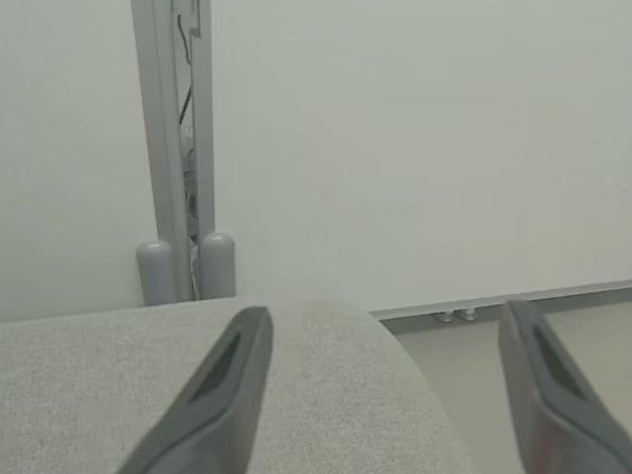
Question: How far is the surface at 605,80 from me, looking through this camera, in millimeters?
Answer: 640 millimeters

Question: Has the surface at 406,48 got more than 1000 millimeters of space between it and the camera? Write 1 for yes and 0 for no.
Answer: 0

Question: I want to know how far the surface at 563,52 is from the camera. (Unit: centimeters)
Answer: 61.0 centimeters

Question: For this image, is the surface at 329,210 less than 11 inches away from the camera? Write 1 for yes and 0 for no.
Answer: 0

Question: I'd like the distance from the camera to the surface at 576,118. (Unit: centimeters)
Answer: 66.3 centimeters

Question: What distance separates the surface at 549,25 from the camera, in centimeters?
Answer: 58.9 centimeters

